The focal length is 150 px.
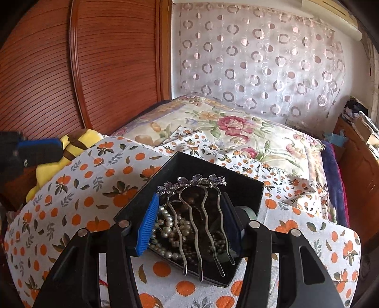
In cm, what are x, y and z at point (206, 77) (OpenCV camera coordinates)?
(24.3, -113.6, 177.6)

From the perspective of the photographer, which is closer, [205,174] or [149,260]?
[149,260]

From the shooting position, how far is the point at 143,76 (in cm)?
95.2

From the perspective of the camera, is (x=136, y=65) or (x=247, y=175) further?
(x=136, y=65)

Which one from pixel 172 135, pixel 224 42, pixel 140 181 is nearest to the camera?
pixel 140 181

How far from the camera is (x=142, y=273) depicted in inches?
5.01

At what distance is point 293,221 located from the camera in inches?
6.66

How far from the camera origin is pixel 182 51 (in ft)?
5.44

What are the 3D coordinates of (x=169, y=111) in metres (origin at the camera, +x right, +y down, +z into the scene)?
(-0.134, -0.349, 1.011)

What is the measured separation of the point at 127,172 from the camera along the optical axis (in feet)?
0.83

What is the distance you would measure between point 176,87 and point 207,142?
65.44 inches

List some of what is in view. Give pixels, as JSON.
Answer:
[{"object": "open black rectangular jewelry box", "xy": [151, 189]}, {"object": "ribbed red-brown wooden wardrobe", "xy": [71, 70]}]

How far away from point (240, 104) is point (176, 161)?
1.89m

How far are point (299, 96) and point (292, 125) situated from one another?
42.2 centimetres

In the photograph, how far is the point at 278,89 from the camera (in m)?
1.39

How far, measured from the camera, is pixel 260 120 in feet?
3.40

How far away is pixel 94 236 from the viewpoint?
64 mm

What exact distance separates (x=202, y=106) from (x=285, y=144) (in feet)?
2.36
